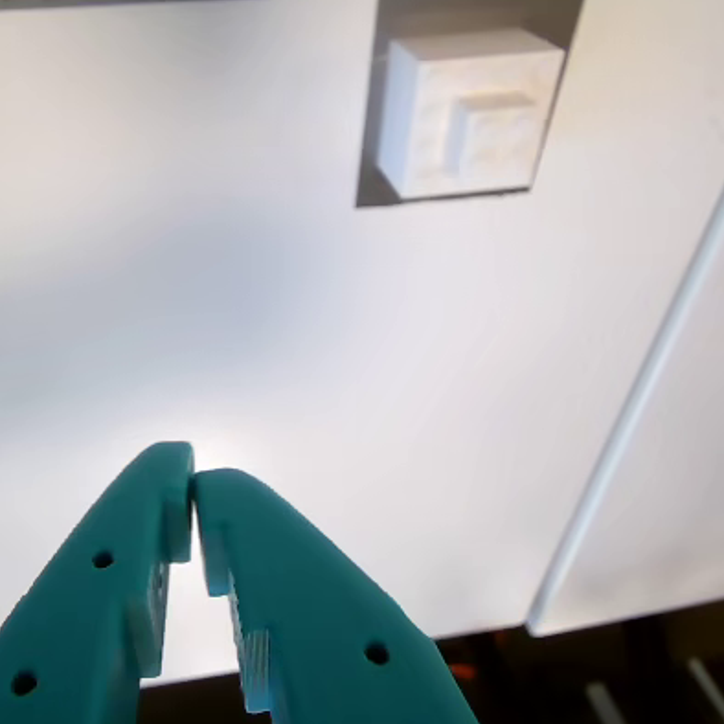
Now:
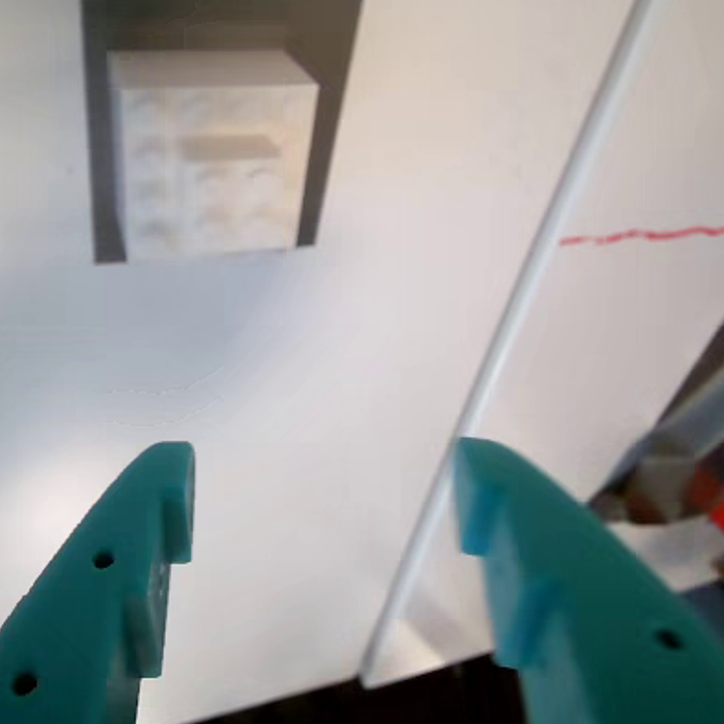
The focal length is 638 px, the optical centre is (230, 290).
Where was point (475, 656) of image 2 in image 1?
[643, 617]
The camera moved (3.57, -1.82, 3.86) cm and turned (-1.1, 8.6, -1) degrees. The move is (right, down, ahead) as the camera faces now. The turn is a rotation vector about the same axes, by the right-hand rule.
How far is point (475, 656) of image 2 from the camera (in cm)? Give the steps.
In image 1: (643, 617)
Lens distortion: small
With the camera's turn undone = (643, 617) rotated by (1.1, -8.6, 1) degrees = (510, 583)
Disparity in y = 583 - 656 = -73 px
Pixels from centre = 583 - 290 = 293 px
Depth = (focal length * move down - pixels from centre * move ahead) / disparity = (638 * (-1.82) - 293 * 3.86) / (-73) = (-1161.16 - 1130.98) / (-73) = -2292.14 / (-73) = 31.4 cm
